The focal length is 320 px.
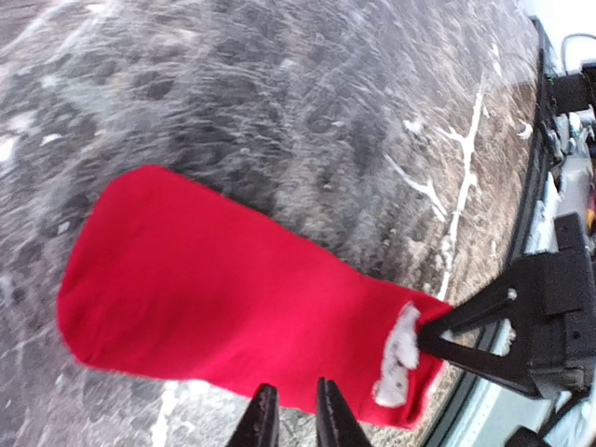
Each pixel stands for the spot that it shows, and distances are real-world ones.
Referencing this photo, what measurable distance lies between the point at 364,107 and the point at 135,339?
0.535ft

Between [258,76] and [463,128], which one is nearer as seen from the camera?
[258,76]

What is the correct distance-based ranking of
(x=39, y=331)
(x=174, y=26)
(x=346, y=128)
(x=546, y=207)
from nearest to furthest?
(x=39, y=331) → (x=174, y=26) → (x=346, y=128) → (x=546, y=207)

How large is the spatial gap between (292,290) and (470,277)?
0.562 feet

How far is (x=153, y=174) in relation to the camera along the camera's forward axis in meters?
0.115

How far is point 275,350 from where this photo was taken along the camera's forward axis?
138 millimetres

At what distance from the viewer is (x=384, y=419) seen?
154 mm

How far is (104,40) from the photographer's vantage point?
10.5 cm

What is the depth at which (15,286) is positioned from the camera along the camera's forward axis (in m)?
0.092

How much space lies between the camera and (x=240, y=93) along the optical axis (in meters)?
0.136

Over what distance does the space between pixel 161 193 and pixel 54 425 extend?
0.117 metres

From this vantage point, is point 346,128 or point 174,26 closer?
point 174,26

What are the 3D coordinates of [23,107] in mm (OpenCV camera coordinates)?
(-107, -47, 91)

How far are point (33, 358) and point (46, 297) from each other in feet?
0.093

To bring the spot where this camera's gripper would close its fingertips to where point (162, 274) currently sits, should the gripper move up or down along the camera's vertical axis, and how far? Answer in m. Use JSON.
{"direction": "up", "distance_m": 0.033}

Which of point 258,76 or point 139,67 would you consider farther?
point 258,76

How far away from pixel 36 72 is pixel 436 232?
0.242 m

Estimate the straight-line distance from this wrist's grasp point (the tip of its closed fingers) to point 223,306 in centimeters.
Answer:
4.8

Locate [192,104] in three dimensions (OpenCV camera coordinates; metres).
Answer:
(-0.042, -0.051, 0.126)

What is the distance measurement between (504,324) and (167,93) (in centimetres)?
34.8

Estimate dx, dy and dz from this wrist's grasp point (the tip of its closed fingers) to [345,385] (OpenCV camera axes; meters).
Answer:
(0.027, 0.033, 0.064)

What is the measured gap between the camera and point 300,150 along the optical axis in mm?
151

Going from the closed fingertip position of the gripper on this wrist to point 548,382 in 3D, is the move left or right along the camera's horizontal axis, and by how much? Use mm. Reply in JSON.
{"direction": "right", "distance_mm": 93}

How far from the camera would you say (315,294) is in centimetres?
14.5

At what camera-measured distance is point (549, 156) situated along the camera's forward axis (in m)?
0.344

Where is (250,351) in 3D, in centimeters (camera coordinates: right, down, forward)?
(-1.8, 5.5, 13.2)

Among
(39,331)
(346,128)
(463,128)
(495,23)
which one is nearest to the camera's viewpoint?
(39,331)
